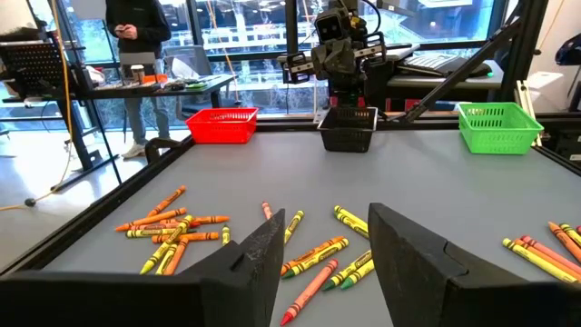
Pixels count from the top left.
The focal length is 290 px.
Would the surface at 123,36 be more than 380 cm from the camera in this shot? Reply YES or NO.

NO

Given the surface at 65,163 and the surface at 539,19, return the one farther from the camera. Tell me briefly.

I'd go with the surface at 65,163.

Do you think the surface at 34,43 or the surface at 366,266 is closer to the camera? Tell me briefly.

The surface at 366,266 sits closer.

